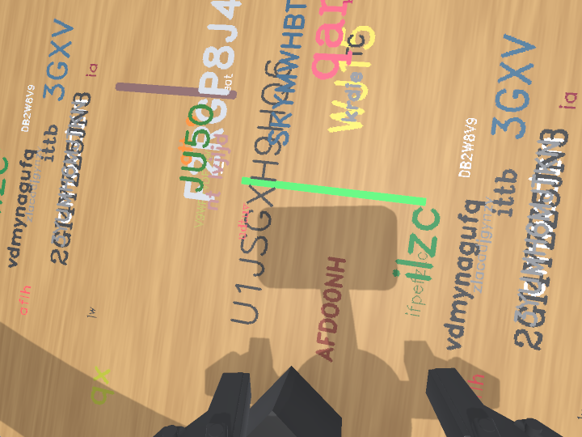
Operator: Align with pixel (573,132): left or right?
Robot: right
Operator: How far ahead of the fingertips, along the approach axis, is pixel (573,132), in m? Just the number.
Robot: 0.065
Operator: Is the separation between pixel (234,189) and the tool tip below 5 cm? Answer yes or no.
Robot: No.
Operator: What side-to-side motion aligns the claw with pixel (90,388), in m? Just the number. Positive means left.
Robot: 0.146
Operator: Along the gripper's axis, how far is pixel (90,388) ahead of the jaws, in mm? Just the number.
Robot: 58
